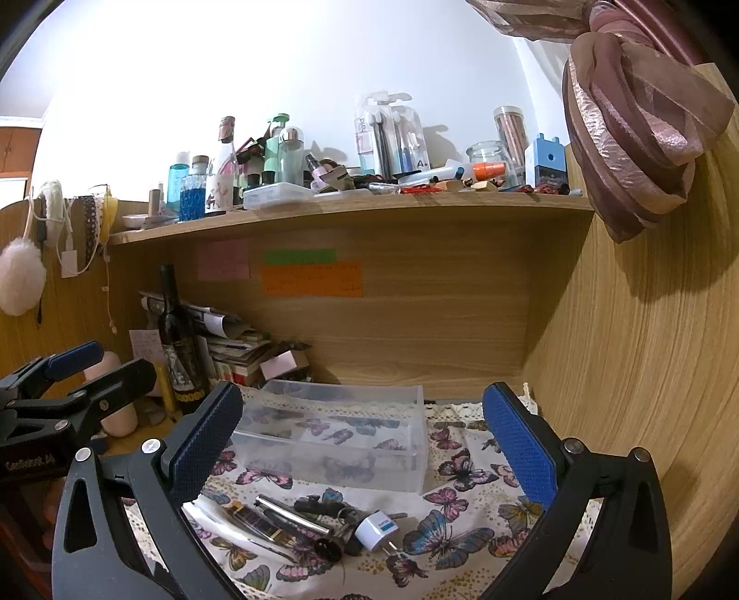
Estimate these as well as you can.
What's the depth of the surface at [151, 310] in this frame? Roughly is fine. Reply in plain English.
About 0.47 meters from the camera.
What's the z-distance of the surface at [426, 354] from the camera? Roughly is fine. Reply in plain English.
0.53 meters or so.
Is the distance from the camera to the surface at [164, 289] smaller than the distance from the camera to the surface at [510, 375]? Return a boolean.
True
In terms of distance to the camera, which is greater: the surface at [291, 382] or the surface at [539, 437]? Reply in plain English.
My answer is the surface at [291, 382].
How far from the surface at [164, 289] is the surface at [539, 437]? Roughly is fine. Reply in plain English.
Estimated: 0.52 meters.
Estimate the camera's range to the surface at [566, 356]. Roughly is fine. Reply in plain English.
Somewhere near 0.31 meters.
